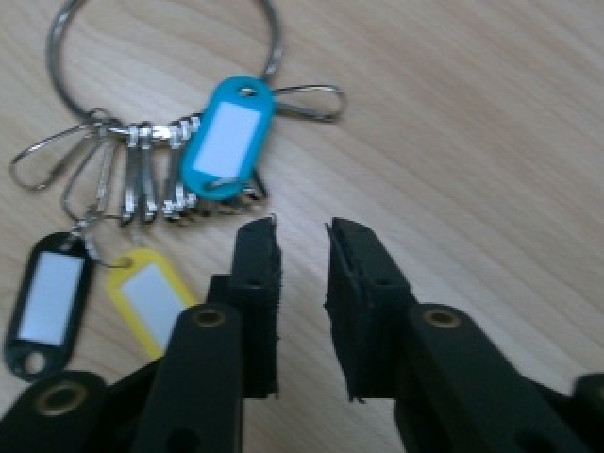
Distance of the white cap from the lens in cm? There isn't a white cap in this view.
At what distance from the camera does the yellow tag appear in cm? Roughly 13.4cm from the viewpoint.
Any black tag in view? yep
